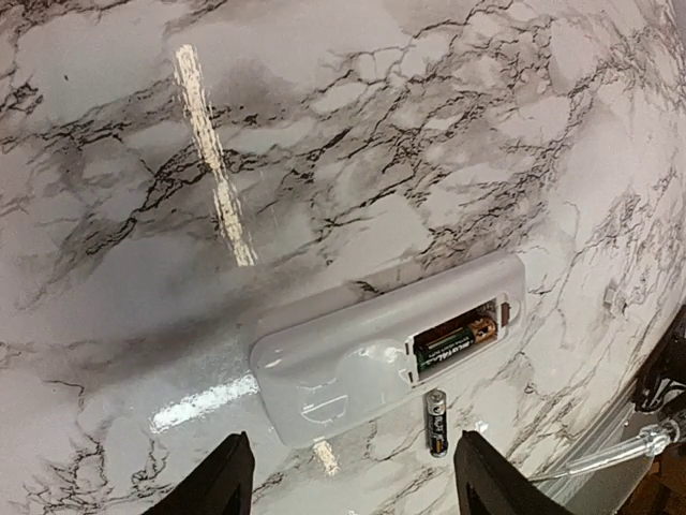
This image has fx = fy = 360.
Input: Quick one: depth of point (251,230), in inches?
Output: 4.8 inches
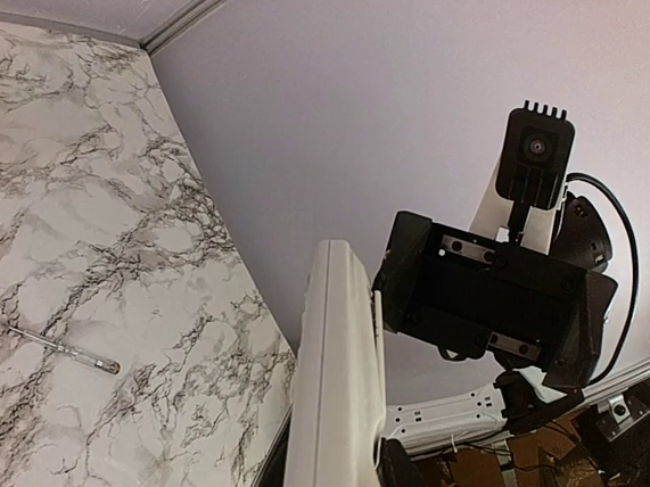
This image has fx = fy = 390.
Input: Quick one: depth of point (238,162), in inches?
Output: 27.1 inches
